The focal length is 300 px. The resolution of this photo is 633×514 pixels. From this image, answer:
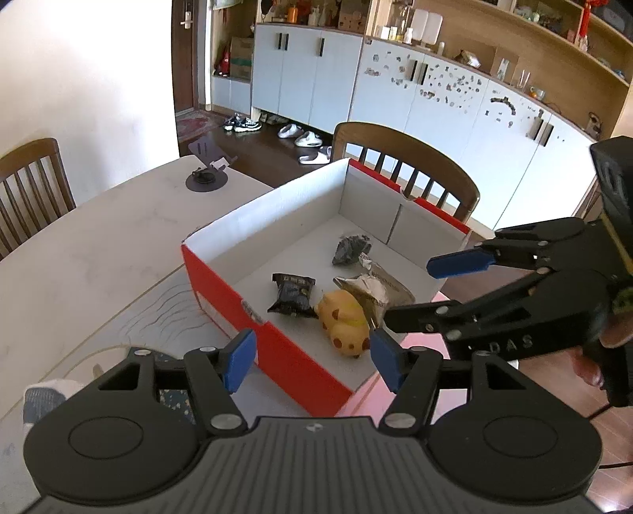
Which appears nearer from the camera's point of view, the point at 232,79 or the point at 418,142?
the point at 418,142

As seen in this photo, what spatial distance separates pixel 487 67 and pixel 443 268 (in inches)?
77.27

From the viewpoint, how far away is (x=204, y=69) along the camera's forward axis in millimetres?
2341

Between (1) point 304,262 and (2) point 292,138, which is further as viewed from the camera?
(2) point 292,138

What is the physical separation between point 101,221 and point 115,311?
0.20 metres

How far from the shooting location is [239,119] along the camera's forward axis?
2.36 metres

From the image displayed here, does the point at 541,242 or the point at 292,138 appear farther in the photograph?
the point at 292,138

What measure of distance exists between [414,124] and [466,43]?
73.3 centimetres

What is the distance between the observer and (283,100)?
214.8 centimetres

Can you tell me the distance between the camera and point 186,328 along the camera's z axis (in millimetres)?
322

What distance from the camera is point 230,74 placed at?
229.1 centimetres

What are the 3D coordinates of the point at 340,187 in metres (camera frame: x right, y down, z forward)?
(0.041, -0.119, 0.450)

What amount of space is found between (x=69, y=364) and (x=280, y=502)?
374 mm

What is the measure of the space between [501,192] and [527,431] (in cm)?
194.6

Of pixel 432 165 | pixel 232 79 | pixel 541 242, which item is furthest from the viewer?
pixel 232 79

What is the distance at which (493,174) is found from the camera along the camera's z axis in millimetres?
1525

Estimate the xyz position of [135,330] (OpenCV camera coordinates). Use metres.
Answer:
(-0.217, 0.081, 0.307)

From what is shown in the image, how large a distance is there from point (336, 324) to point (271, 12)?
2647 mm

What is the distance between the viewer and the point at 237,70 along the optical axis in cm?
222.2

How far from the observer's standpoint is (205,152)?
47.4 centimetres

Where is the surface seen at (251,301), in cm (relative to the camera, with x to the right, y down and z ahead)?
(-7.6, 4.6, 35.8)

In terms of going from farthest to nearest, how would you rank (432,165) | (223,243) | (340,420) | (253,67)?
(253,67) → (432,165) → (223,243) → (340,420)

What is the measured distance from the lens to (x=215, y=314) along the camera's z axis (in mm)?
304
